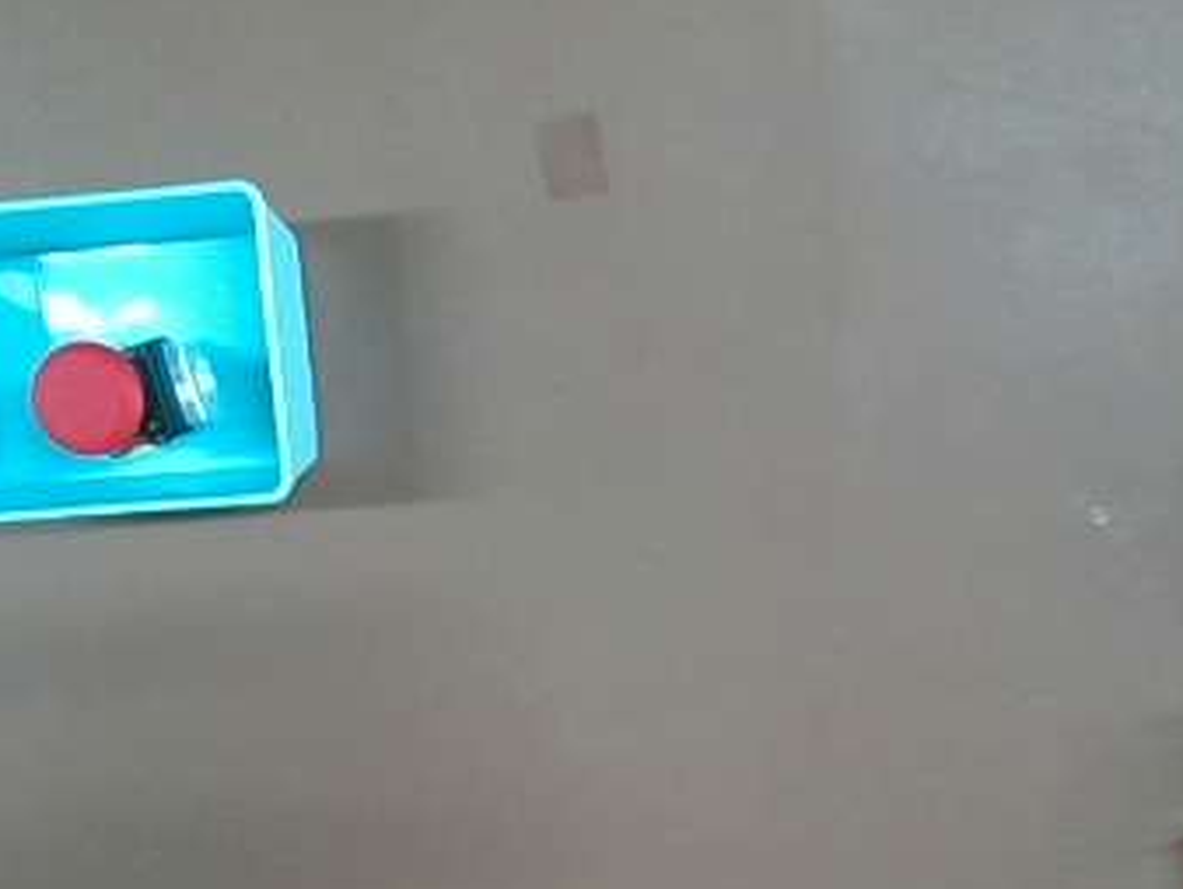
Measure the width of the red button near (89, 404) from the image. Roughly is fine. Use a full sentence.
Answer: A grasp on the red button near (89, 404) requires a jaw opening of about 4 cm.
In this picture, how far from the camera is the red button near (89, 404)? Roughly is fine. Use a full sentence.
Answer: The distance between the lens and the red button near (89, 404) is 47 cm.
